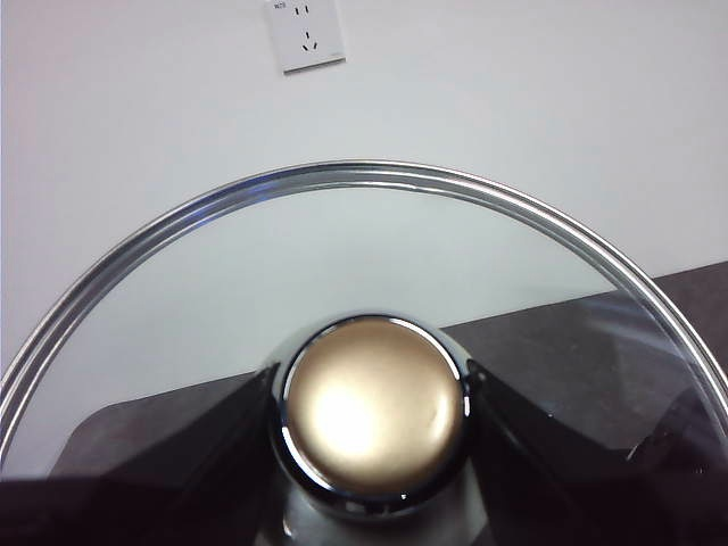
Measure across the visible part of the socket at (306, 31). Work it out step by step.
Physical size ~ 9.8 cm
Opposite edges: (270, 39), (339, 24)
Apparent size = sqrt((339 - 270)**2 + (39 - 24)**2) = 71 px
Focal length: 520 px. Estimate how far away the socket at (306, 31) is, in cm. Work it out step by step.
Depth = focal length * physical size / apparent size = 520 * 9.8 / 71 = 71.8 cm
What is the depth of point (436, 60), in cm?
74.5
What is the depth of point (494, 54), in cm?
75.3
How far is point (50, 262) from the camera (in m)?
0.78
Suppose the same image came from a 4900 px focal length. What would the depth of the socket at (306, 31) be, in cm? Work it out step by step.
Depth = focal length * physical size / apparent size = 4900 * 9.8 / 71 = 676.3 cm
